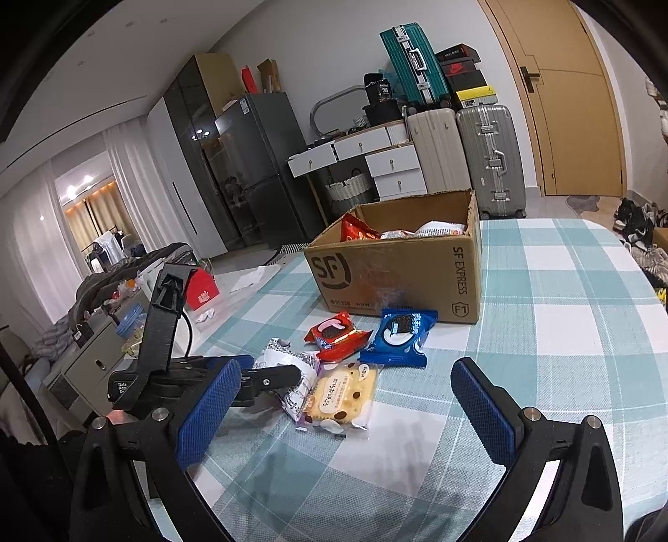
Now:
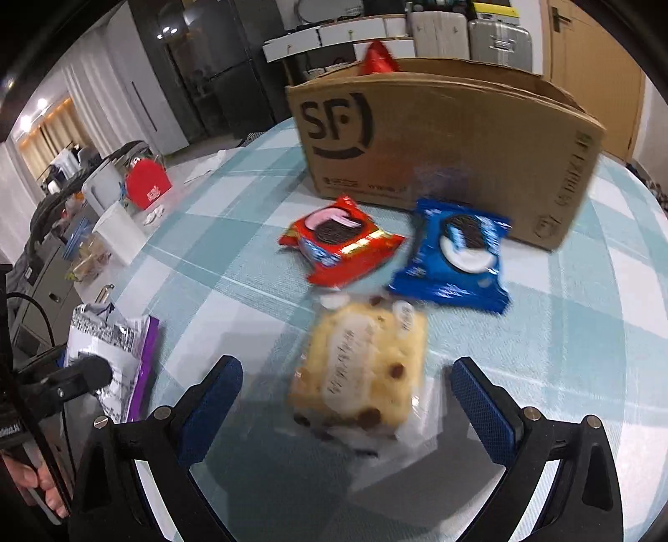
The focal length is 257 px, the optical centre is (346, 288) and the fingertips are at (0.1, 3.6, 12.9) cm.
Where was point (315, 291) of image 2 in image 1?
[322, 363]
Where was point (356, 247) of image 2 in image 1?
[341, 339]
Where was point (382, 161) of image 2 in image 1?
[359, 289]
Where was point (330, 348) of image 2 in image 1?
[325, 387]
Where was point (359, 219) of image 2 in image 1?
[346, 324]
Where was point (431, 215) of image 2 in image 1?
[385, 318]
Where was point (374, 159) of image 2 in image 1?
[354, 288]
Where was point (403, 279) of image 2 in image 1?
[364, 353]
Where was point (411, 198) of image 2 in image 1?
[379, 309]
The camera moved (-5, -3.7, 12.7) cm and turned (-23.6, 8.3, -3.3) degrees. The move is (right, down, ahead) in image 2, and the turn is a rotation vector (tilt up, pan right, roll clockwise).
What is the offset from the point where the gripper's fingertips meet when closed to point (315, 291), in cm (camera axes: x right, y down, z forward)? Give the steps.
Same point in image 1: (322, 363)
Lens distortion: too large to triangulate
Depth by eye ≈ 16.6 cm
Right of the camera = (x - centre x) · depth / focal length = (315 - 346) · 16.6 / 257 = -2.0 cm
Down from the camera = (y - centre y) · depth / focal length = (291 - 288) · 16.6 / 257 = 0.2 cm
From the fingertips = (right, down, depth) - fingertips = (-2.0, 0.2, 16.6) - (0.1, 3.6, 12.9) = (-2.1, -3.4, 3.7) cm
Would closing now pinch that exact spot? no
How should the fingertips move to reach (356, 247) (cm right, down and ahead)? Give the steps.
Same point in image 1: (341, 339)
Lens distortion: small
Corrected for the turn = (341, 339) rotated by (23.6, -8.3, 3.3) degrees = (303, 230)
Shift in x = 303 - 356 = -53 px
Pixels from centre = 303 - 346 = -43 px
Depth = (focal length · move right - pixels from centre · move ahead) / shift = (257 · (-5) - (-43) · 12.7) / (-53) = (-1285 - (-546.1)) / (-53) = -738.9 / (-53) = 13.9 cm
Right of the camera = (x - centre x) · depth / focal length = (356 - 346) · 13.9 / 257 = 0.5 cm
Down from the camera = (y - centre y) · depth / focal length = (247 - 288) · 13.9 / 257 = -2.2 cm
From the fingertips = (right, down, depth) - fingertips = (0.5, -2.2, 13.9) - (0.1, 3.6, 12.9) = (0.4, -5.8, 1.0) cm
Would closing now pinch that exact spot? no
